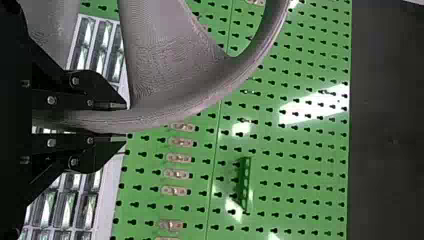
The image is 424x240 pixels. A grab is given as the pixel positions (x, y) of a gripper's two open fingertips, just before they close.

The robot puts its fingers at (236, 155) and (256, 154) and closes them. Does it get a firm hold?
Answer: No

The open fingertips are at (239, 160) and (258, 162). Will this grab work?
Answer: No

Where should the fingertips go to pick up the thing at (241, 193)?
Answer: [[236, 189], [258, 172]]

